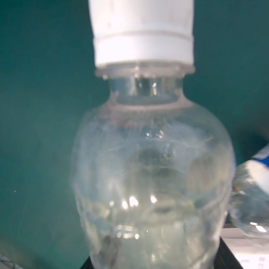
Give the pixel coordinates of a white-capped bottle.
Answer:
[149,174]

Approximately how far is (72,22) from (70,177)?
0.142 meters

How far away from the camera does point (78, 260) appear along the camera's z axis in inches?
7.01

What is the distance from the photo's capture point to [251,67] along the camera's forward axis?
0.139 m

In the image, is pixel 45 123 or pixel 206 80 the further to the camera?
pixel 45 123

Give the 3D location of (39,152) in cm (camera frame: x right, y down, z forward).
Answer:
(-9.8, 1.8, 17.5)

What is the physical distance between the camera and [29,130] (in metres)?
0.175

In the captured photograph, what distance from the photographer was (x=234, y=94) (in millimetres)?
143

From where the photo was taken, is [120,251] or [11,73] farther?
[11,73]

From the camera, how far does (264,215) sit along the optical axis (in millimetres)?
96

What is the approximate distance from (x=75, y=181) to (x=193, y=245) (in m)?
0.140

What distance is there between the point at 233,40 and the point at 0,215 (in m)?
0.301

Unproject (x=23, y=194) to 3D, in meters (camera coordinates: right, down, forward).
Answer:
(-0.120, 0.062, 0.181)

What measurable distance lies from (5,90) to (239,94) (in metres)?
0.233

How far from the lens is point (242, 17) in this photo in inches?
5.46

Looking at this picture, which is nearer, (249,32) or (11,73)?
(249,32)

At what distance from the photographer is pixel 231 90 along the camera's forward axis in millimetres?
143

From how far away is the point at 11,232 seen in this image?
0.187 m
